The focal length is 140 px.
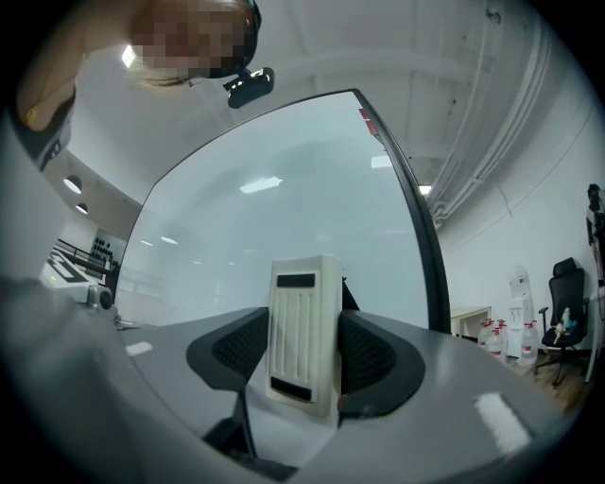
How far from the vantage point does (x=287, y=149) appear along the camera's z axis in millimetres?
261

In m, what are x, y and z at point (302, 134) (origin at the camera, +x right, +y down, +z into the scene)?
(-0.002, -0.224, 0.267)

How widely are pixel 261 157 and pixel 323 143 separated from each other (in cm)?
13.7

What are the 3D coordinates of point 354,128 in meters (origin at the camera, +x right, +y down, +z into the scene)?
(0.098, -0.217, 0.230)

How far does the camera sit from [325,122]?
26.1 centimetres

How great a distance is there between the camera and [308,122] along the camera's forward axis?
0.28 meters

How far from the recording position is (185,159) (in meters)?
0.53

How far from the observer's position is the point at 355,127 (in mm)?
230

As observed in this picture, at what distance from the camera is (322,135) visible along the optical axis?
0.25 metres

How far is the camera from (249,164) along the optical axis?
28.7 centimetres

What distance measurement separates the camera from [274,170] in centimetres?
24.9

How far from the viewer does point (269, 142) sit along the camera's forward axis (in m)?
0.29

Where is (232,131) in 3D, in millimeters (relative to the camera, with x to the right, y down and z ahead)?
(-266, -396, 421)
